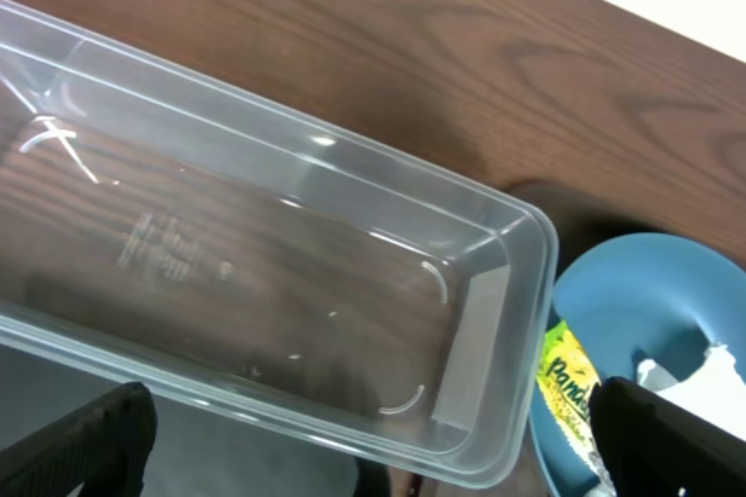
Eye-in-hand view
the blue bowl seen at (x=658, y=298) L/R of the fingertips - right
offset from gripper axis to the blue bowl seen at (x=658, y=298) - right: 0.202 m / down: 0.108 m
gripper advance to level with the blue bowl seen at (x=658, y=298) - 0.206 m
